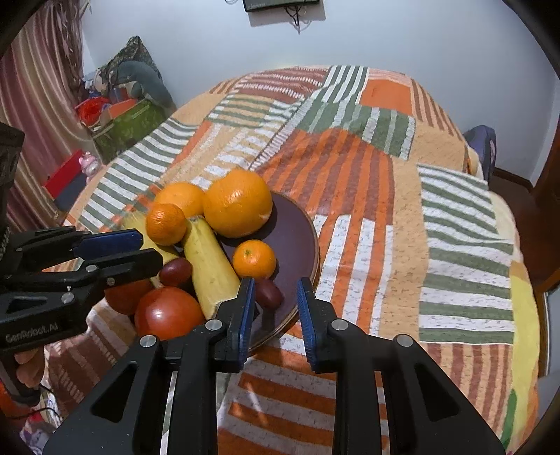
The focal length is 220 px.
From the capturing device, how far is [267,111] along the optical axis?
39.6 centimetres

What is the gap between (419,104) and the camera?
13.51 inches

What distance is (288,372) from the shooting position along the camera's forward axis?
0.121 meters

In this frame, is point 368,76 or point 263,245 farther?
point 368,76

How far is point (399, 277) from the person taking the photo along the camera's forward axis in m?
0.149

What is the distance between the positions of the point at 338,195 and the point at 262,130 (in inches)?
7.05

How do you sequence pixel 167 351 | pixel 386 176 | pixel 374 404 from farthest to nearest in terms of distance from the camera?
pixel 386 176
pixel 167 351
pixel 374 404

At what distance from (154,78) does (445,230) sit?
169.6 centimetres

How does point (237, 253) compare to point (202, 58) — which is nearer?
point (237, 253)

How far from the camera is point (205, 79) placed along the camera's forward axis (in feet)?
3.687

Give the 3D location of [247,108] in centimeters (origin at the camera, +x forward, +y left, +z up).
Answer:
(39.9, 5.4, 25.8)

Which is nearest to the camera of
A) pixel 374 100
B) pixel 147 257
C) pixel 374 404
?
pixel 374 404

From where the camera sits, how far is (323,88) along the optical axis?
1.358 feet

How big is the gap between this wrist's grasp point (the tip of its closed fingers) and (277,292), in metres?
0.017

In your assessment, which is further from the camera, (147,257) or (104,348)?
(104,348)

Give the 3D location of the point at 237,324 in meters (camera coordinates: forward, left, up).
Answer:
(0.080, 0.014, -0.037)

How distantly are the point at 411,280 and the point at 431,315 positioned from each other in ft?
0.118

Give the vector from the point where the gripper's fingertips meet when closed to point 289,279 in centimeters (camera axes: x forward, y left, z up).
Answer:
(3.5, -1.1, 0.0)

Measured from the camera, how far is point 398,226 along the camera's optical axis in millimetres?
179

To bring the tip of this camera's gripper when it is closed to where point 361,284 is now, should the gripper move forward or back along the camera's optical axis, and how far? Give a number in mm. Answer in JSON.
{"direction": "forward", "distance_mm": 30}

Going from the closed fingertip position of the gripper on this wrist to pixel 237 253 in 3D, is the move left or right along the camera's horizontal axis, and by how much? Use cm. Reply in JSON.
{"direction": "left", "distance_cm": 2.9}

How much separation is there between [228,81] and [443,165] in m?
0.530

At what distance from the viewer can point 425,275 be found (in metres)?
0.145

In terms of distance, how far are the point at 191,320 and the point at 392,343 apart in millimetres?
116

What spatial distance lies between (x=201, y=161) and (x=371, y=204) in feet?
0.889

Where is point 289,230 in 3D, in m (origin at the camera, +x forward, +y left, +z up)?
(0.196, -0.015, 0.001)

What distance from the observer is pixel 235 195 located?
0.601 ft
